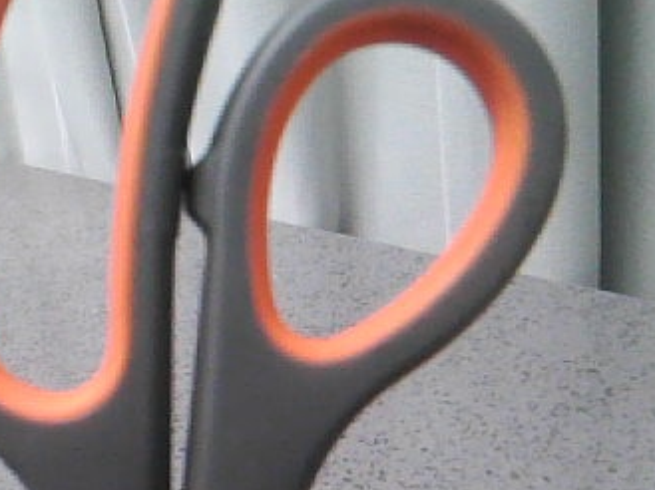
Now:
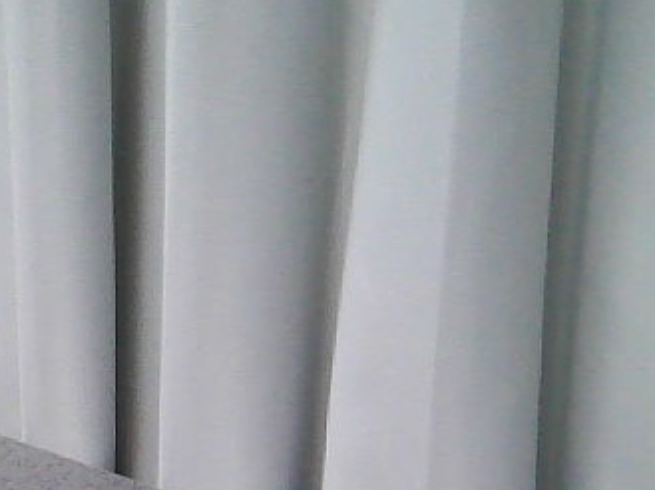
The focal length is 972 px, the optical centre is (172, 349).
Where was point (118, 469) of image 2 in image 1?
[605, 284]
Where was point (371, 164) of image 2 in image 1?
out of view
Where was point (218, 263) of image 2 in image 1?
out of view
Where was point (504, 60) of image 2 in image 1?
out of view
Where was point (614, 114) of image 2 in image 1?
out of view
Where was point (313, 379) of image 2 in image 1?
out of view
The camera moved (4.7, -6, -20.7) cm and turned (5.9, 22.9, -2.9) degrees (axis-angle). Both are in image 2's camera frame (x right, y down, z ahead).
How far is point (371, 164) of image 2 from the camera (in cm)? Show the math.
Same point in image 1: out of view, so can't triangulate
Estimated depth ≈ 53.0 cm
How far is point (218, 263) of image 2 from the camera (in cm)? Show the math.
Same point in image 1: out of view, so can't triangulate
Estimated depth ≈ 59.1 cm
